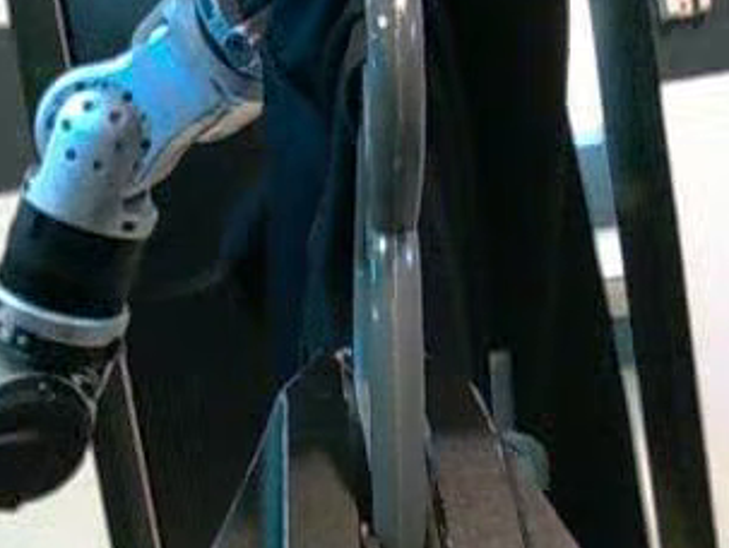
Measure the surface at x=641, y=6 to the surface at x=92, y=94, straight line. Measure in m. 0.880 metres
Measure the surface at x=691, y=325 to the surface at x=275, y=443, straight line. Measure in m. 1.165 metres
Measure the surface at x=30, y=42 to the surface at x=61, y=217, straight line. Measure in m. 0.793 metres
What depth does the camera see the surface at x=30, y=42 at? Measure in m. 1.131 metres
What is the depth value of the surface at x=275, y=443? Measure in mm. 81 millimetres
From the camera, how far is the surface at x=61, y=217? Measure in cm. 42.8 centimetres
